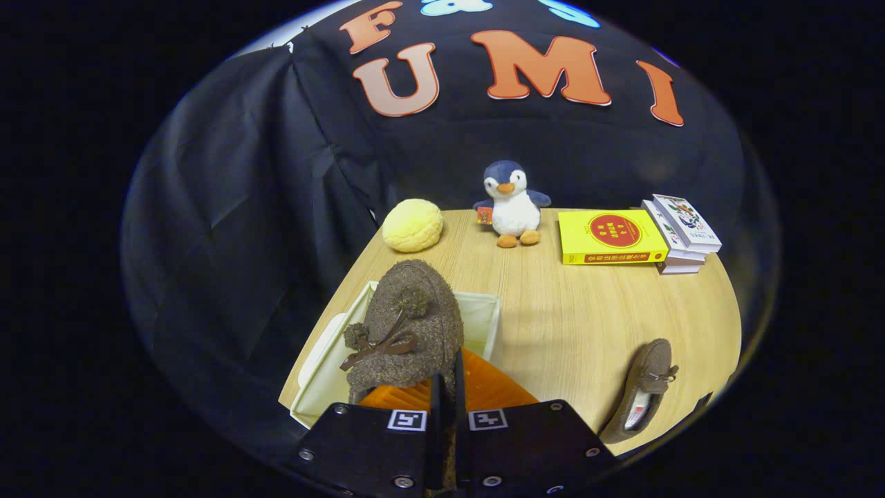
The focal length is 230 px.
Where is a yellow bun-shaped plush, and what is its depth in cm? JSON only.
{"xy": [412, 225], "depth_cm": 53.3}
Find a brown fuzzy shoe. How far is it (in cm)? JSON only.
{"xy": [408, 326], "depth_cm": 13.0}
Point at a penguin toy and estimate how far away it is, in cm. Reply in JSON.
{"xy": [511, 205], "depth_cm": 49.6}
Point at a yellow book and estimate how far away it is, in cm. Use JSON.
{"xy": [610, 238], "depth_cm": 41.8}
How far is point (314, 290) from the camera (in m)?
0.841
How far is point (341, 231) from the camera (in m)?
0.906
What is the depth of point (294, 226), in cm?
75.6
